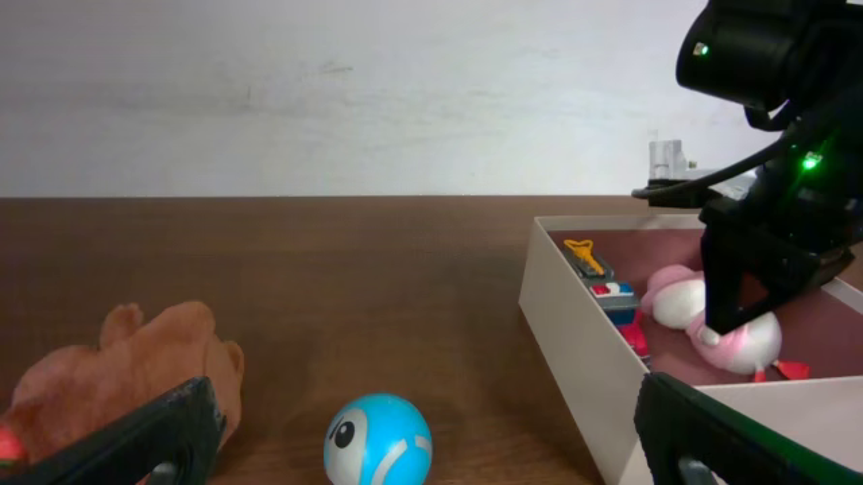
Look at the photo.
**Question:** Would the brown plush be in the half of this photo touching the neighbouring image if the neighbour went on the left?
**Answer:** yes

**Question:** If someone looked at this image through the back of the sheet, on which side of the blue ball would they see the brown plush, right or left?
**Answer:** right

